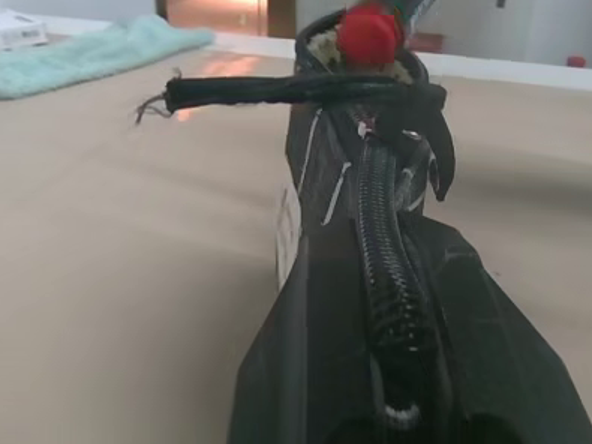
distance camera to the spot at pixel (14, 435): 214 millimetres.
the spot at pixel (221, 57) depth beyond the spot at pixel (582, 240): 335 millimetres.
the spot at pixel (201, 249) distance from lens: 316 millimetres.
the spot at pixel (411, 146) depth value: 113 millimetres.
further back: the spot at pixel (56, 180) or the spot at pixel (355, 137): The spot at pixel (56, 180).
